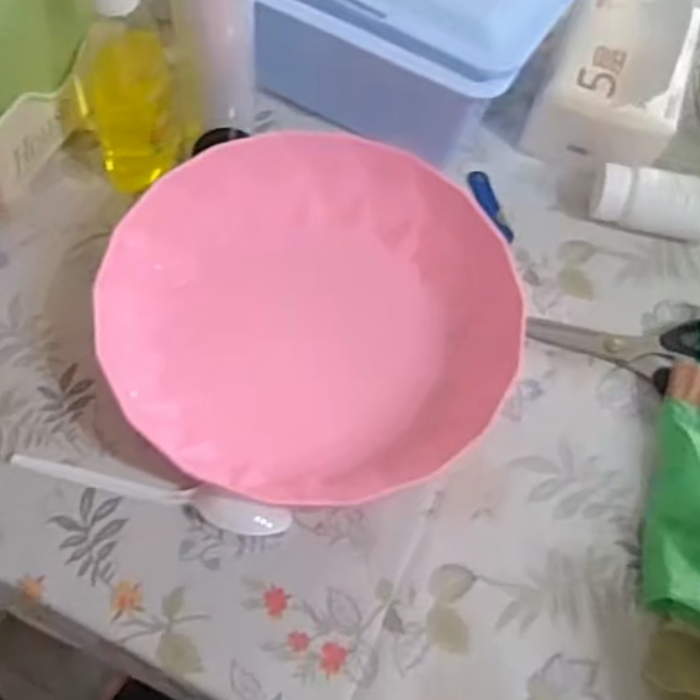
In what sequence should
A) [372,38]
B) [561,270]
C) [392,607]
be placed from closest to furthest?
[392,607]
[372,38]
[561,270]

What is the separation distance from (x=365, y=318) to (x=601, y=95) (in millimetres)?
217

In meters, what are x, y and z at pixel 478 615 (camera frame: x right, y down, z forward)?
(0.068, 0.141, 0.469)

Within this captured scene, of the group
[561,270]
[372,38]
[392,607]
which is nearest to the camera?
[392,607]

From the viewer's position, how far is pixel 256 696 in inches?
17.30

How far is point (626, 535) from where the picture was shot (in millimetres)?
498

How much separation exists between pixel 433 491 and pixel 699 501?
145 mm

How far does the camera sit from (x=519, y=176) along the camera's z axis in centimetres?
61.1

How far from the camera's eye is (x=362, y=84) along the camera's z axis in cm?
65.3

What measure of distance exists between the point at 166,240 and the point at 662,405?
0.319 metres

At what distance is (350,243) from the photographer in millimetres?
571

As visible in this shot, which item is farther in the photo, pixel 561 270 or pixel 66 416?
pixel 561 270

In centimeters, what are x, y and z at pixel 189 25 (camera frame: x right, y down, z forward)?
(-9.9, -19.9, 51.3)

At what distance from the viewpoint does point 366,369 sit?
1.765 ft

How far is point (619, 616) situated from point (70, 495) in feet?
1.017

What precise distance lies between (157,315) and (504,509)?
237 mm

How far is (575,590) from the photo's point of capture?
1.578ft

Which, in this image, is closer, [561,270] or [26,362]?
[26,362]

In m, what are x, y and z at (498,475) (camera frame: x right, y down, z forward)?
(0.085, 0.072, 0.506)

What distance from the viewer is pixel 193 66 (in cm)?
53.3

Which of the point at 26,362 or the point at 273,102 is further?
the point at 273,102

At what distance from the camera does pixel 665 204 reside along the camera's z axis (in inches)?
22.21

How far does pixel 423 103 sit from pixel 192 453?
0.330 m
